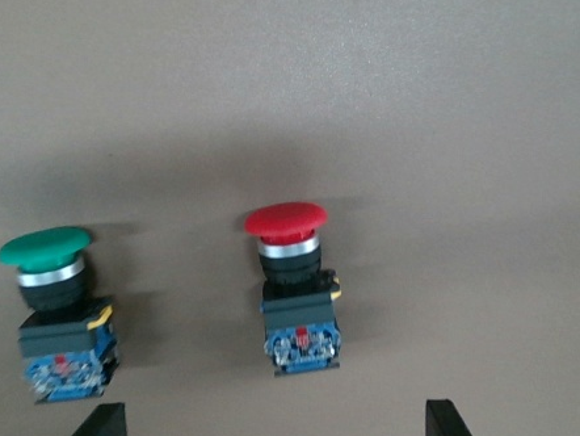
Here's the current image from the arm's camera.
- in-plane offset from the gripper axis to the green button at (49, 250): 10.6cm left / 4.1cm up
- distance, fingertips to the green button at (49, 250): 13.3cm
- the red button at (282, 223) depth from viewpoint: 22.8cm
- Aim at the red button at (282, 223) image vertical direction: Up
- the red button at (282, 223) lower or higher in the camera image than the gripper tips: Higher
